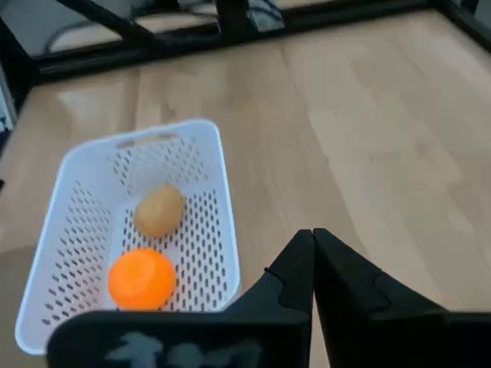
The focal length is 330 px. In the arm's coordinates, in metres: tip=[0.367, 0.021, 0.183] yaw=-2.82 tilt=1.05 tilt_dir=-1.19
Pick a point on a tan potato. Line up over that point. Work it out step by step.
Tan potato: at (160, 209)
Going straight down, the gripper lands at: (319, 365)
Gap right in the picture ~ -0.143 m
Gap up in the picture ~ 0.130 m
Picture right, in the arm's axes = (cos(yaw), sin(yaw)) = (cos(-2.82), sin(-2.82)) = (-0.949, -0.316)
Picture up, in the arm's axes = (-sin(yaw), cos(yaw)) = (0.316, -0.949)
Move = gap right * picture right + gap up * picture up = -0.143 * (-0.949, -0.316) + 0.130 * (0.316, -0.949) = (0.177, -0.078) m
Goal = tip + move = (0.367, 0.021) + (0.177, -0.078) = (0.544, -0.057) m
Distance to move = sqrt(0.177**2 + (-0.078)**2) = 0.193 m
Already lined up (within 0.02 m)? 0.193 >= 0.02, so no
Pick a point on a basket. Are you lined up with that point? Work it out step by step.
Basket: at (119, 165)
Going straight down, the gripper lands at: (319, 365)
Gap right in the picture ~ -0.192 m
Gap up in the picture ~ 0.178 m
Picture right, in the arm's axes = (cos(yaw), sin(yaw)) = (cos(-2.82), sin(-2.82)) = (-0.949, -0.316)
Picture up, in the arm's axes = (-sin(yaw), cos(yaw)) = (0.316, -0.949)
Move = gap right * picture right + gap up * picture up = -0.192 * (-0.949, -0.316) + 0.178 * (0.316, -0.949) = (0.238, -0.108) m
Goal = tip + move = (0.367, 0.021) + (0.238, -0.108) = (0.605, -0.087) m
Distance to move = sqrt(0.238**2 + (-0.108)**2) = 0.261 m
Lined up (within 0.02 m)? 0.261 >= 0.02, so no
